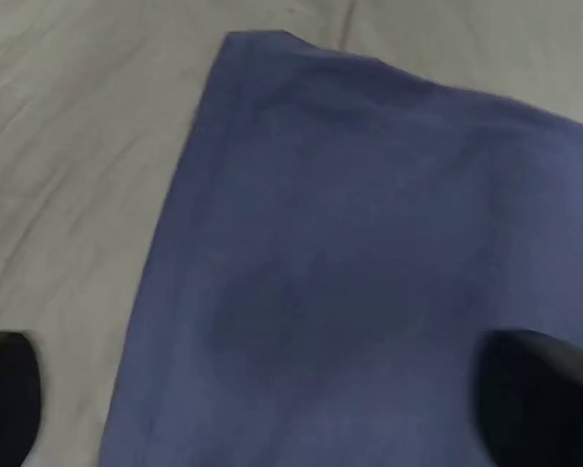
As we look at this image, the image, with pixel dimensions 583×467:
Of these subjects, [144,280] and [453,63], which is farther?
[453,63]

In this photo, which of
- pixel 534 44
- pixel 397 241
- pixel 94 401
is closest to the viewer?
pixel 94 401

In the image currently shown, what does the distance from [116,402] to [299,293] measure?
89 mm

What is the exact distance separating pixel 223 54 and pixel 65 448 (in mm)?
213

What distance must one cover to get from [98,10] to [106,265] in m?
0.16

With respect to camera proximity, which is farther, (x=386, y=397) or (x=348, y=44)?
(x=348, y=44)

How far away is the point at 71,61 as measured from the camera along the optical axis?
0.638 ft

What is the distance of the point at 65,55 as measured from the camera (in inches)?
7.68

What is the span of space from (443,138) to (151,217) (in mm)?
162

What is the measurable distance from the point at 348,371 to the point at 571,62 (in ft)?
0.98

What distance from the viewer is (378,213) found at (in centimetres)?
19.6

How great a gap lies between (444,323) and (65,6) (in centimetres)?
28.6

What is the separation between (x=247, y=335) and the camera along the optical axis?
16.9 cm

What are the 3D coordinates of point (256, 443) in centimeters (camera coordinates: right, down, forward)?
(-1.2, 8.7, 15.6)

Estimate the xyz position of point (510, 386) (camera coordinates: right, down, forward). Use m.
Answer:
(0.046, 0.034, 0.076)

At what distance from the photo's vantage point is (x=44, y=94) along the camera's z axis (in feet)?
0.61

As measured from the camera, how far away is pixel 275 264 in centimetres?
18.0

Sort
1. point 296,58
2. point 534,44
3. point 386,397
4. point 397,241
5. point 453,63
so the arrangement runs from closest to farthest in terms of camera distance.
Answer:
point 386,397, point 397,241, point 296,58, point 453,63, point 534,44

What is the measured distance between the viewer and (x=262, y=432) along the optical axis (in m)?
0.16

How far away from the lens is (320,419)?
16.3 centimetres

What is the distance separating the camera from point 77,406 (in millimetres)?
146

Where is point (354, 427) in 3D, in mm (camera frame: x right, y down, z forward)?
(27, 84, 165)

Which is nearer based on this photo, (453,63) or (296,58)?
(296,58)
